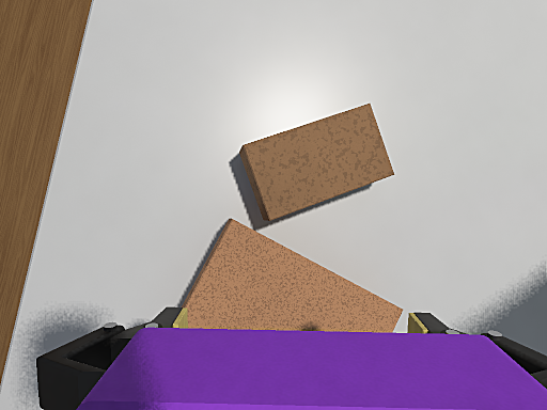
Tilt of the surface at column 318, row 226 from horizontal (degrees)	0
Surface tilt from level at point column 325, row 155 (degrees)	0
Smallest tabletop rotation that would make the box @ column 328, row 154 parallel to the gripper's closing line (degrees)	21
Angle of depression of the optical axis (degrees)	80
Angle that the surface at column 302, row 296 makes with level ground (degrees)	0
